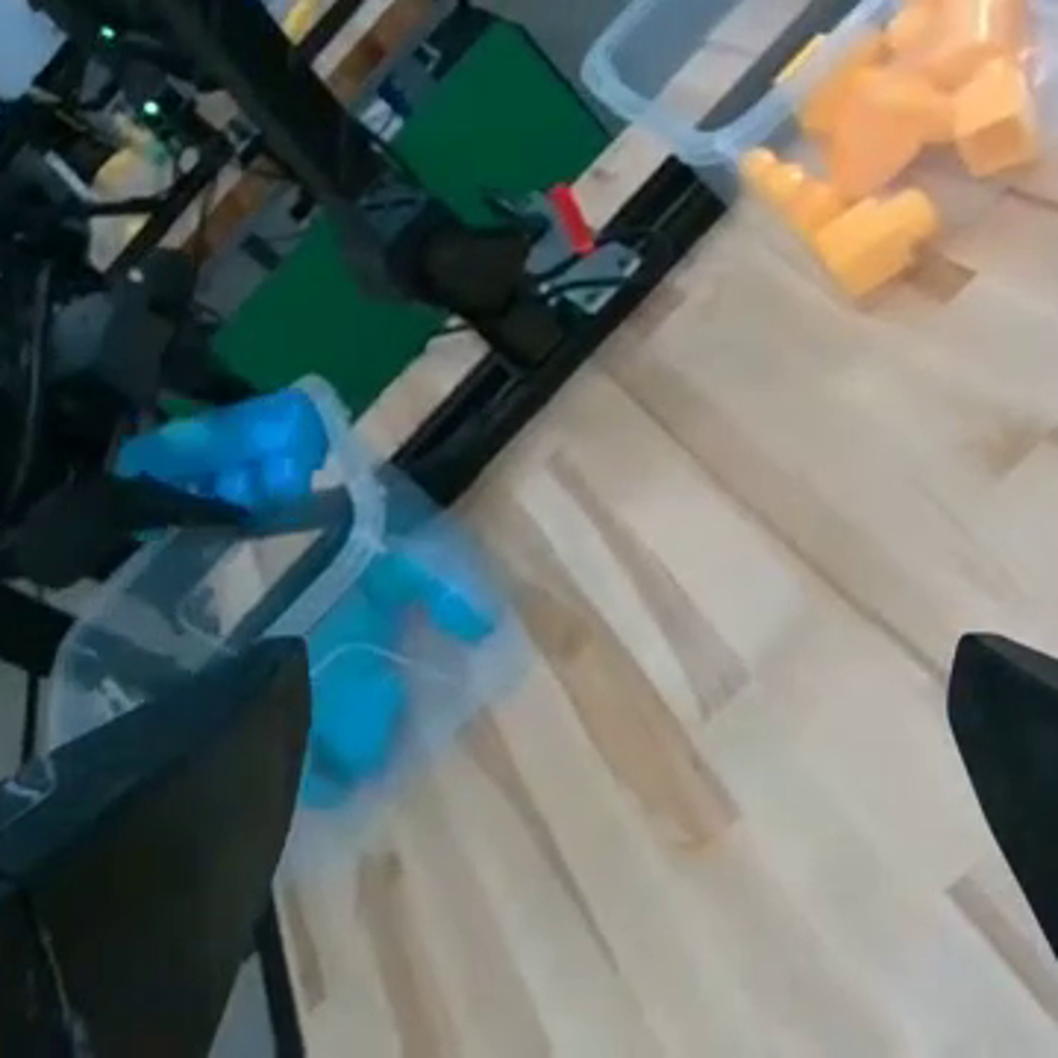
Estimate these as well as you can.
Query: How far does the block at (994, 116) extend at its longest?
A) 6.0 cm B) 8.9 cm
Result: A
Query: Is the block at (994, 116) more than 2 cm wide, edge to edge?
A) Yes B) No
Result: A
